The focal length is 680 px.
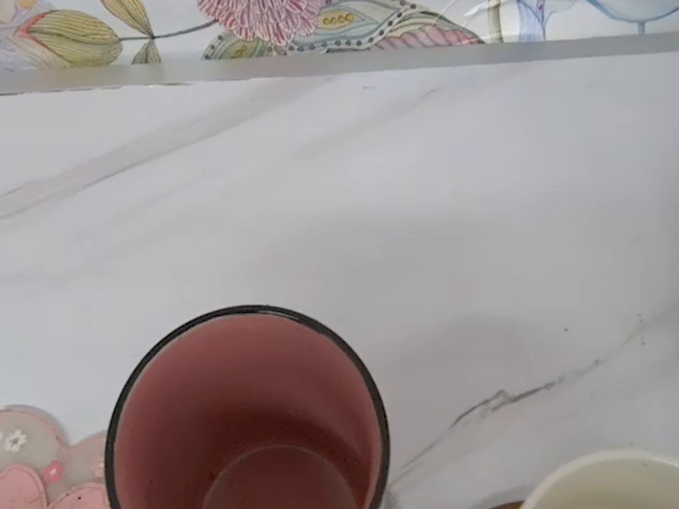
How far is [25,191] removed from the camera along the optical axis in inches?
16.07

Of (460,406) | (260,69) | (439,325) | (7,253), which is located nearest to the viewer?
(460,406)

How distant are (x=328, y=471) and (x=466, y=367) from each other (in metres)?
0.089

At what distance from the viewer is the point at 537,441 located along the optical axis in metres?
0.326

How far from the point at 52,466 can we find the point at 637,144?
36.4cm

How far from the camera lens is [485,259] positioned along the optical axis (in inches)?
14.92

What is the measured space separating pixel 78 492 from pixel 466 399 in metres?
0.193

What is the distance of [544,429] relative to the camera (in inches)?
12.97

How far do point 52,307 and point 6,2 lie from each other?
0.226m

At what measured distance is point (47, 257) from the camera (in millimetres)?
382

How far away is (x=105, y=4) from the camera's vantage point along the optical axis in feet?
1.520

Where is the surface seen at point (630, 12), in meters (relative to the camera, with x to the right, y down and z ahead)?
(0.191, -0.151, 0.490)

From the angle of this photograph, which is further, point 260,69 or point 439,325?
point 260,69

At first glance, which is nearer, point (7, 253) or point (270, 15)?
point (7, 253)

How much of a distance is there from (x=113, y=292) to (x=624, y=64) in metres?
0.340

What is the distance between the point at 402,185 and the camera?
1.333ft

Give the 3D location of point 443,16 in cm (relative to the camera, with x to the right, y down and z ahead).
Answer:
(6.7, -15.2, 48.7)

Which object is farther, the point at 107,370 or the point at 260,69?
the point at 260,69

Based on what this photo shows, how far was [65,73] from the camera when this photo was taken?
0.479 meters

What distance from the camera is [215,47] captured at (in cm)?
49.2

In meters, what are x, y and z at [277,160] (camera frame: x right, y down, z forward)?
(-0.041, -0.054, 0.418)

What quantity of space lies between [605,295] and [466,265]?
70 millimetres

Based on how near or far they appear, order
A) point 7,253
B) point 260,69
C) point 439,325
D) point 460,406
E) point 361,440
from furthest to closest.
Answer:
point 260,69, point 7,253, point 439,325, point 460,406, point 361,440
